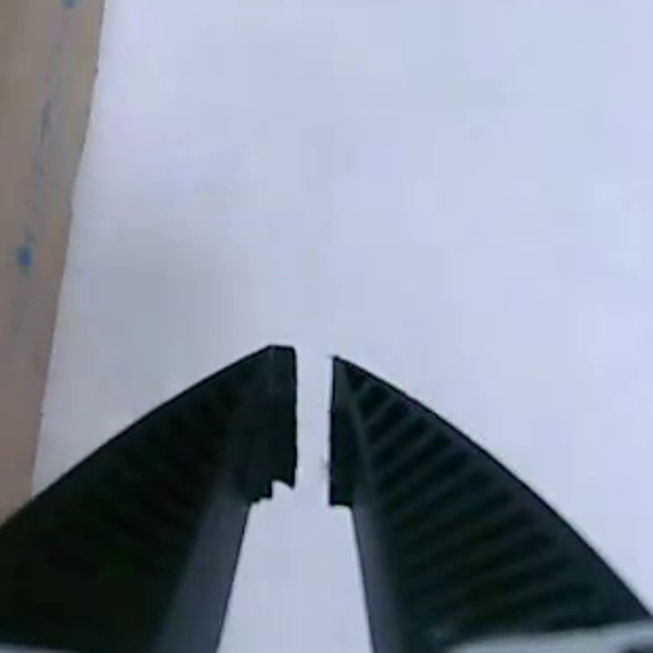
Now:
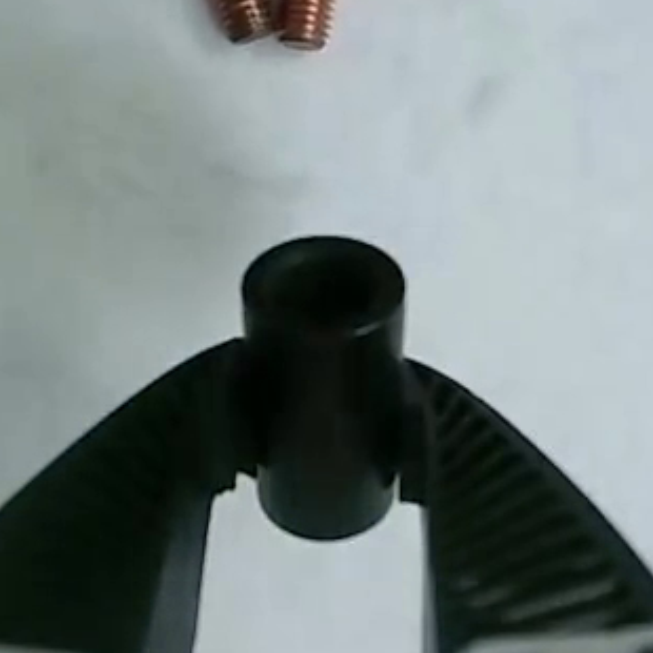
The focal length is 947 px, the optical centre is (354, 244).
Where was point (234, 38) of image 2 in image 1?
out of view
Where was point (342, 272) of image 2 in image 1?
out of view
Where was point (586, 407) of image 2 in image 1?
out of view
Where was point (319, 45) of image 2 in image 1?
out of view
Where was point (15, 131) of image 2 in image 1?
out of view
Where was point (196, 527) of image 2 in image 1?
on the gripper
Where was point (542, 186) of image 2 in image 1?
out of view
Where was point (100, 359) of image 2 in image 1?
out of view
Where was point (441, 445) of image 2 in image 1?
on the gripper
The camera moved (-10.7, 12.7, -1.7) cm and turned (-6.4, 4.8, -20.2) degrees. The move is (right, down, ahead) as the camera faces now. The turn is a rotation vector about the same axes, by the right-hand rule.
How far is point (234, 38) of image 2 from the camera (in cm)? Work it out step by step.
Match in image 1: out of view, so can't triangulate
Estimated depth ≈ 16.3 cm
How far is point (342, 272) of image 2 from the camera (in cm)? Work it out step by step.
Match in image 1: out of view, so can't triangulate
Estimated depth ≈ 12.2 cm
